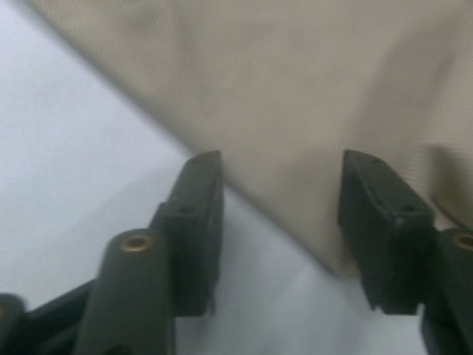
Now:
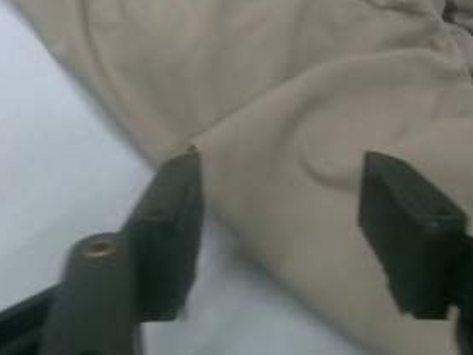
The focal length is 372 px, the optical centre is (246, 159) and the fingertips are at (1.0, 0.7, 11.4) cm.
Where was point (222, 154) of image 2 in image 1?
[140, 15]
